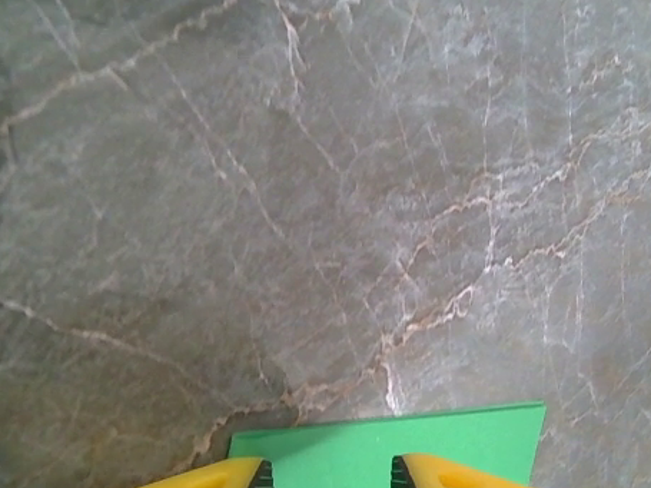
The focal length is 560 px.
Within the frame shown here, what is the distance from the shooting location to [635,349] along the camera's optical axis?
7.02 inches

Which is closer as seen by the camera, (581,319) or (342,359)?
(342,359)

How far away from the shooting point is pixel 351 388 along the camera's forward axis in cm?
10.2

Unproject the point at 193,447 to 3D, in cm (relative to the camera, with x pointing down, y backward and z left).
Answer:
(3.1, -8.4, 2.0)

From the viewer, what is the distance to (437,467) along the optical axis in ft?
0.269

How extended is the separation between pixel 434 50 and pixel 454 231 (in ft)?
0.113

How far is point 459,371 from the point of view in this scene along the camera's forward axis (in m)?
0.122

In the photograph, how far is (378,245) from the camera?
10.1cm

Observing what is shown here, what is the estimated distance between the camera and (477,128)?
0.372 feet

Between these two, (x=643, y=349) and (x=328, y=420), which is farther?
(x=643, y=349)

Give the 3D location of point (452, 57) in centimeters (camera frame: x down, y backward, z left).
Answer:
(-3.5, -10.6, -2.4)

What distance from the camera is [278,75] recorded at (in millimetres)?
84

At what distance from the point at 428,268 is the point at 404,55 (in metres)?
0.040

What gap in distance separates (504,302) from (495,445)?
3.6 cm

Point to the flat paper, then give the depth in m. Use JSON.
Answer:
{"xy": [444, 442], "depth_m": 0.122}

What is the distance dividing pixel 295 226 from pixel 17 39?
4.5cm

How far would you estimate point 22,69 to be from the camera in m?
0.063

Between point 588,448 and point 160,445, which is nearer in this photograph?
point 160,445
